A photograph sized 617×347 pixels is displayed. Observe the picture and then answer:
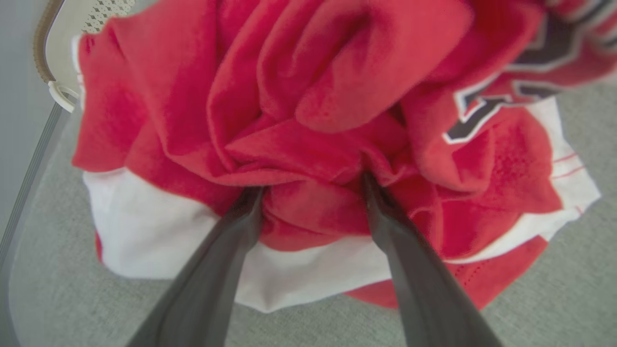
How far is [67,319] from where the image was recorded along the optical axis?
4.11 inches

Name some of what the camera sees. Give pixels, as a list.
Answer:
- pale mesh-walled bin (58,58)
- garment (313,97)
